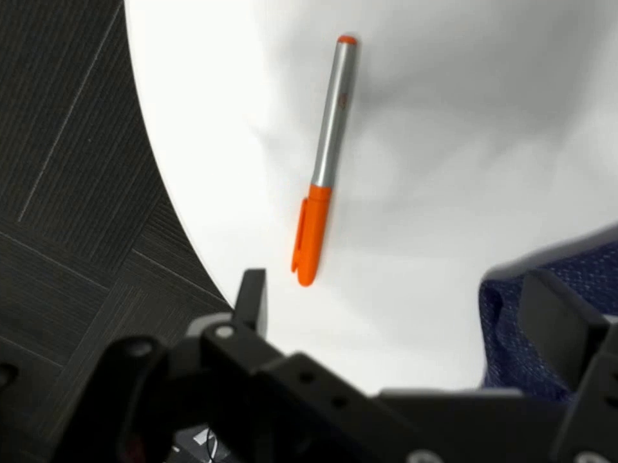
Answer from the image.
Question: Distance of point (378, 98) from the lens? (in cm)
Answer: ~24.5 cm.

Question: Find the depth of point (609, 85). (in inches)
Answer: ~9.7 in.

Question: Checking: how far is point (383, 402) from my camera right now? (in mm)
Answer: ~93 mm.

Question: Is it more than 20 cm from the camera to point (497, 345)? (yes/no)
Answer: Yes.

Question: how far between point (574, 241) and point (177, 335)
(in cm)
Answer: ~107.9 cm.

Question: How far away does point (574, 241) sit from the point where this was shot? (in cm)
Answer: ~28.4 cm.

